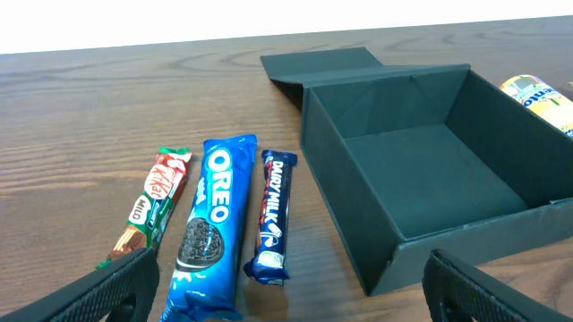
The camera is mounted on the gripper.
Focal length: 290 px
Pixel x=403, y=297 appears at a camera distance of 223 millimetres.
The camera is separated from pixel x=506, y=175 by 303 millimetres.
Between pixel x=448, y=39 and pixel x=457, y=114, the distance is 327 millimetres.
Pixel x=448, y=39 appears at a camera distance of 589 millimetres.
